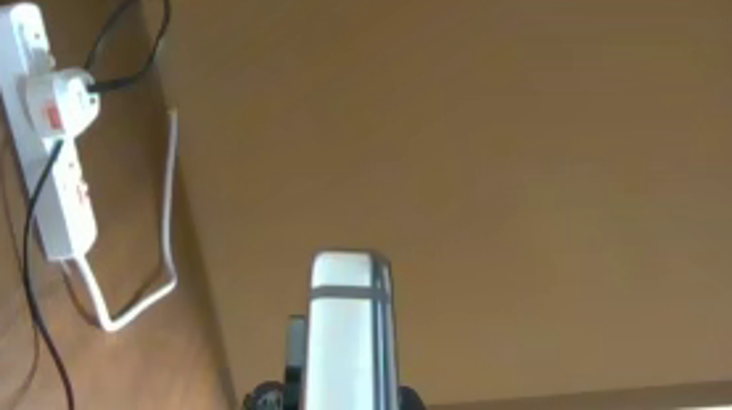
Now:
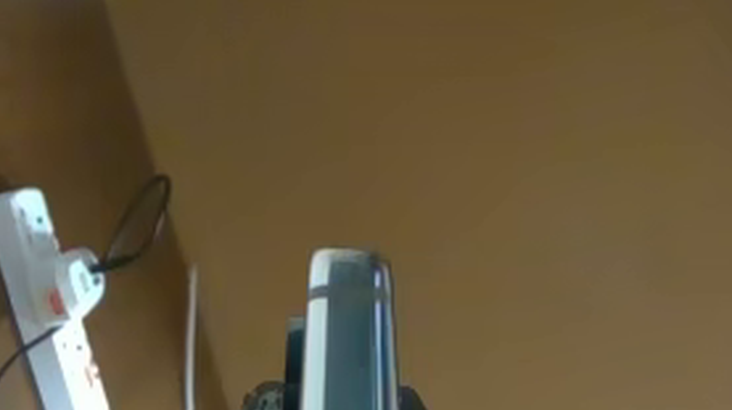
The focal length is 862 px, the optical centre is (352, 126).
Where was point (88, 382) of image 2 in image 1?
[79, 199]
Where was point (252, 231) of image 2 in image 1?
[236, 74]
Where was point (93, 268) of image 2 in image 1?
[90, 88]
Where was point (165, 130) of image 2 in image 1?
out of view
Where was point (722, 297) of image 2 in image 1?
[684, 174]
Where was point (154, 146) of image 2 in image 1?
out of view
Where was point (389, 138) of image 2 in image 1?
out of view
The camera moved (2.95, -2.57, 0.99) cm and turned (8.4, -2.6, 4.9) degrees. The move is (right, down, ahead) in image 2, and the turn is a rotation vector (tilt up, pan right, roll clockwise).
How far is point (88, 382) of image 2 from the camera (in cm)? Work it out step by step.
Same point in image 1: (79, 199)
Lens distortion: small
Without the rotation = (79, 199) rotated by (-8.4, 2.6, -4.9) degrees = (128, 349)
Shift in x = 128 - 88 = 40 px
Pixels from centre = 128 - 352 = -224 px
Depth = (focal length × move right - pixels from centre × move ahead) / shift = (862 × 2.95 - (-224) × 0.99) / 40 = (2542.9 - (-221.76)) / 40 = 2764.66 / 40 = 69.1 cm
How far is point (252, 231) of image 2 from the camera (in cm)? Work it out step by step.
Same point in image 1: (236, 74)
Lens distortion: small
Without the rotation = (236, 74) rotated by (-8.4, 2.6, -4.9) degrees = (277, 209)
Shift in x = 277 - 252 = 25 px
Pixels from centre = 277 - 352 = -75 px
Depth = (focal length × move right - pixels from centre × move ahead) / shift = (862 × 2.95 - (-75) × 0.99) / 25 = (2542.9 - (-74.25)) / 25 = 2617.15 / 25 = 104.7 cm
